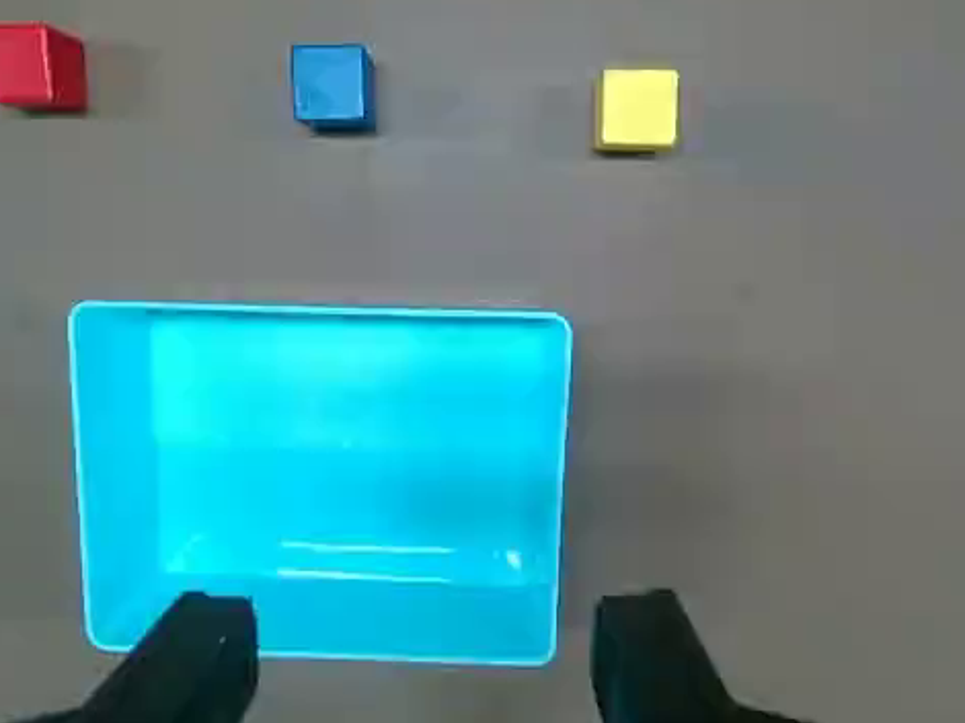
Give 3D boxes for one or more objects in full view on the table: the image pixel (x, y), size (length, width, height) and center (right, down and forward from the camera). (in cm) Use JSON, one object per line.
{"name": "blue cube", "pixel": [331, 85], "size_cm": [5.3, 5.2, 5.1], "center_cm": [-10.0, -18.7, 54.8]}
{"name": "blue plastic bin", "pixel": [376, 483], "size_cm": [32.6, 23.7, 8.7], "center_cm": [-10.7, 8.2, 57.6]}

